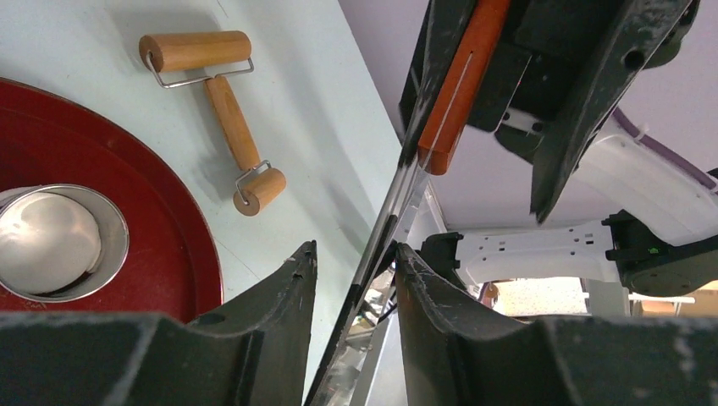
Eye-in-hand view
(1) Between the surface at x=385, y=52 and the surface at x=465, y=119, which is further from where the shot was taken?
Options: the surface at x=465, y=119 | the surface at x=385, y=52
Solution: the surface at x=385, y=52
(2) Find the depth of the surface at x=187, y=87.
Options: 0.336 m | 0.200 m
Solution: 0.336 m
(3) Looking at this photo, is the surface at x=212, y=248 or the surface at x=280, y=133 farther from where the picture was taken?
Options: the surface at x=280, y=133 | the surface at x=212, y=248
Solution: the surface at x=280, y=133
